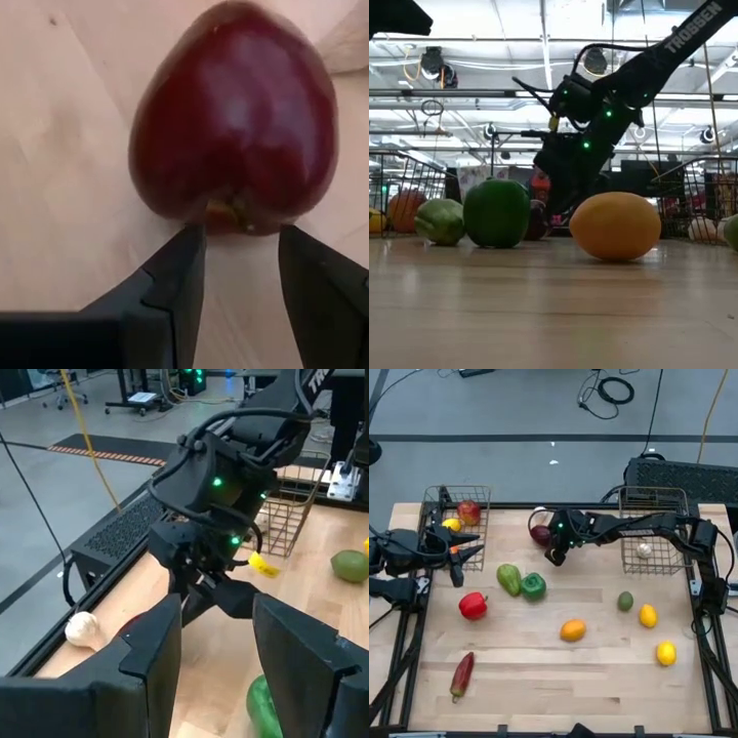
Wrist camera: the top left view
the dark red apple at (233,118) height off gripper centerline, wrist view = up 35 millimeters
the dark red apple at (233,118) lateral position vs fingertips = left 5 millimeters
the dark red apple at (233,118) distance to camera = 101 millimeters
